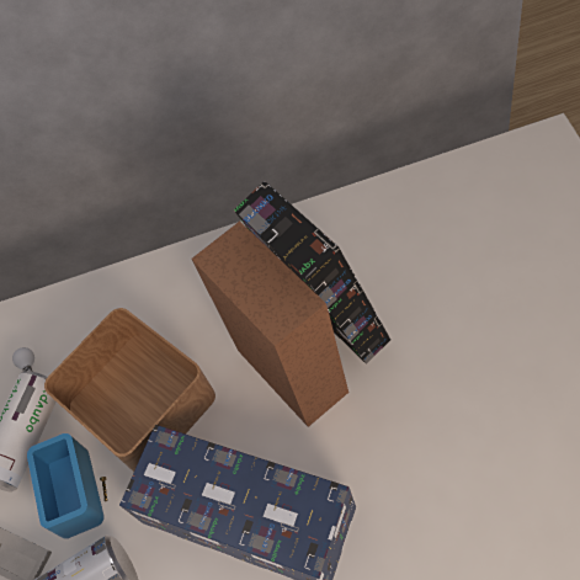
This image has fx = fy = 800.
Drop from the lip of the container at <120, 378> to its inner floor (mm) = 67
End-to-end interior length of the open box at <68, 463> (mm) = 85
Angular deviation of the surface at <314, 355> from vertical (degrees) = 0
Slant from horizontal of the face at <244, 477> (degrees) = 0
